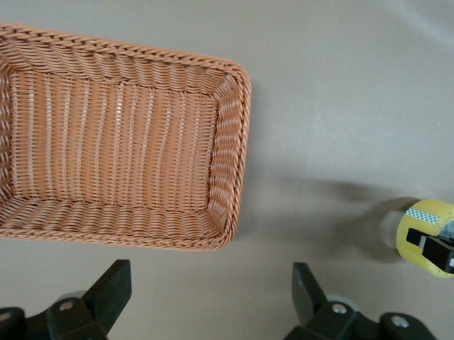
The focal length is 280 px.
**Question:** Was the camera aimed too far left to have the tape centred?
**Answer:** yes

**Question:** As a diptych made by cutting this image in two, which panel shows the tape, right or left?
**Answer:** right

